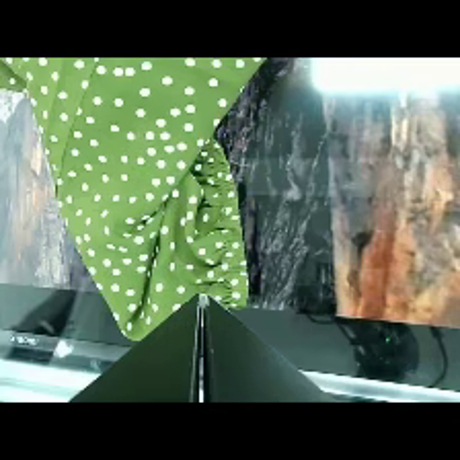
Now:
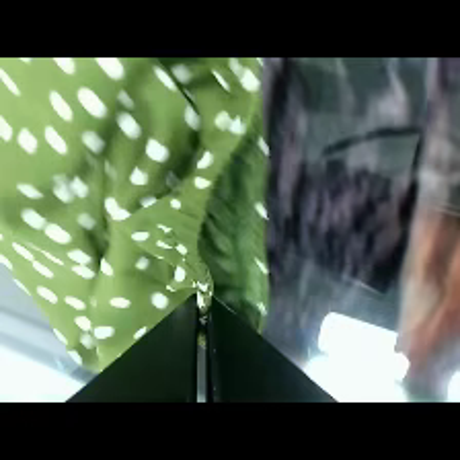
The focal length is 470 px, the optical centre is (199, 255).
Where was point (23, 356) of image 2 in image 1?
[69, 371]
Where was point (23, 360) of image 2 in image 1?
[69, 375]
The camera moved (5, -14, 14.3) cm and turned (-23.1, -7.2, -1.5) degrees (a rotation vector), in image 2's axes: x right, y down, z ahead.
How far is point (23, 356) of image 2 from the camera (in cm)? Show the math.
Match in image 1: (69, 371)
Lens distortion: small
With the camera's turn undone = (69, 371) rotated by (23.1, 7.2, 1.5) degrees = (133, 175)
Parallax in y = 175 - 356 = -181 px
Pixels from centre = 175 - 255 = -80 px
Depth = (focal length * move down - pixels from centre * move ahead) / parallax = (470 * (-14) - (-80) * 14.3) / (-181) = (-6580 - (-1144)) / (-181) = -5436 / (-181) = 30.0 cm
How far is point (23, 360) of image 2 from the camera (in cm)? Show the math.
Match in image 1: (69, 375)
Lens distortion: small
With the camera's turn undone = (69, 375) rotated by (23.1, 7.2, 1.5) degrees = (133, 179)
Parallax in y = 179 - 360 = -181 px
Pixels from centre = 179 - 255 = -76 px
Depth = (focal length * move down - pixels from centre * move ahead) / parallax = (470 * (-14) - (-76) * 14.3) / (-181) = (-6580 - (-1086.8)) / (-181) = -5493.2 / (-181) = 30.3 cm
